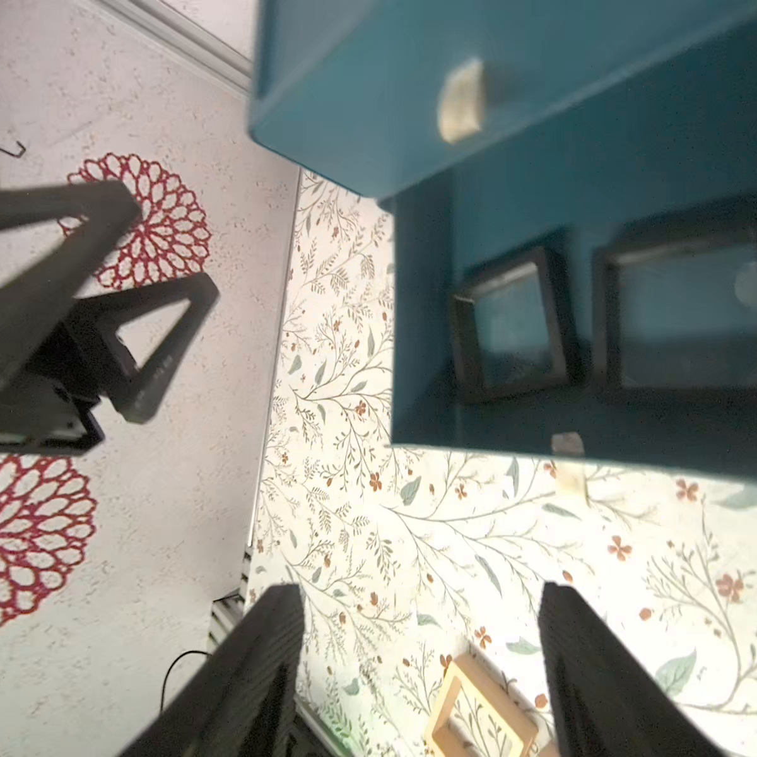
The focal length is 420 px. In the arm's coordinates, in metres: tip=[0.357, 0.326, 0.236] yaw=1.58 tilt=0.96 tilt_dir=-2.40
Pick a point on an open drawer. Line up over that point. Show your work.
Open drawer: at (421, 366)
Spot straight below the gripper: (682, 518)
Error right in the picture ≈ -0.102 m
Error up in the picture ≈ 0.083 m
Picture right, in the arm's axes = (cos(yaw), sin(yaw)) = (cos(1.58), sin(1.58)) = (-0.009, 1.000)
Picture up, in the arm's axes = (-sin(yaw), cos(yaw)) = (-1.000, -0.009)
Move = error right * picture right + error up * picture up = -0.102 * (-0.009, 1.000) + 0.083 * (-1.000, -0.009) = (-0.082, -0.103) m
Goal = tip + move = (0.357, 0.326) + (-0.082, -0.103) = (0.275, 0.223) m
Distance to move = sqrt((-0.082)^2 + (-0.103)^2) = 0.132 m
Already lined up (within 0.02 m)? 0.132 >= 0.02, so no
